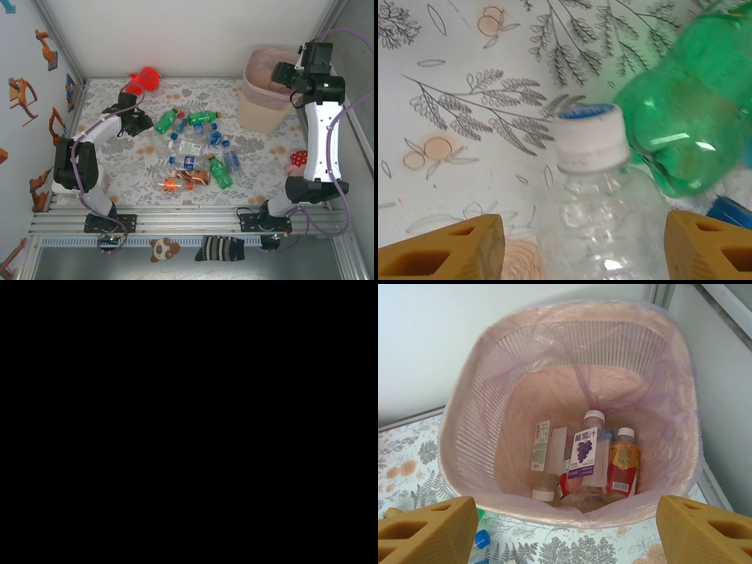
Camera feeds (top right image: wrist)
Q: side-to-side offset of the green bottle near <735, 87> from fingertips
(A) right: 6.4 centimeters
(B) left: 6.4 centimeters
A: (A) right: 6.4 centimeters
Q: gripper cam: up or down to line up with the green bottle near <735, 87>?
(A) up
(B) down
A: (A) up
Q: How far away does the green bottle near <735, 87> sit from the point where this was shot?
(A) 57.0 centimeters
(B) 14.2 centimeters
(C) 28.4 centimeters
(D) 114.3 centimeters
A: (B) 14.2 centimeters
